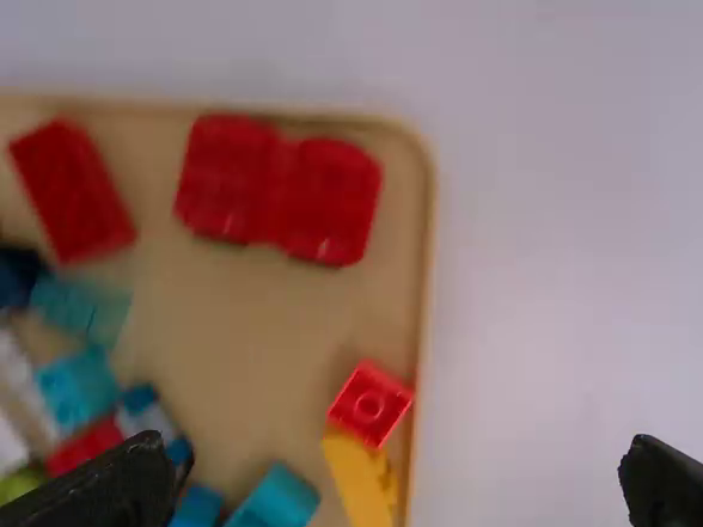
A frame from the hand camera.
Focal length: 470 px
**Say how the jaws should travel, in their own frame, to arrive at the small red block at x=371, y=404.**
In the end effector's own frame, reaching the small red block at x=371, y=404 takes a move of 1.1 cm to the left, 7.9 cm down and 11.2 cm forward.

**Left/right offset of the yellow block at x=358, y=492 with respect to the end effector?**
Estimate: 1.7 cm to the left.

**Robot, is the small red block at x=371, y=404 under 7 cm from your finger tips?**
No.

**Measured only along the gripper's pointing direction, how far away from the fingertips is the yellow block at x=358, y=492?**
Roughly 8.7 cm.

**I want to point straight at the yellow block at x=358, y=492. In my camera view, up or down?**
It has to go down to point at the yellow block at x=358, y=492.

